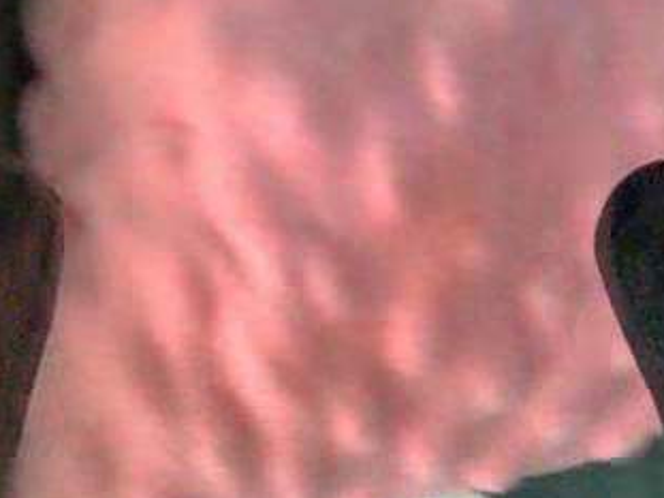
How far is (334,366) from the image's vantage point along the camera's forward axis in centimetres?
14.4

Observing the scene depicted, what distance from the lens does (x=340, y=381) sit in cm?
14.5

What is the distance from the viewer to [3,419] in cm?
8.2

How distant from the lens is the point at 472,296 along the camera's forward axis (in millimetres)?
140

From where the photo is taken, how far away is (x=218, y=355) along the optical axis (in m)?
0.145

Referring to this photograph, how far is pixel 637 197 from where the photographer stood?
0.321 ft

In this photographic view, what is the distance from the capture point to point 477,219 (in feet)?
0.456
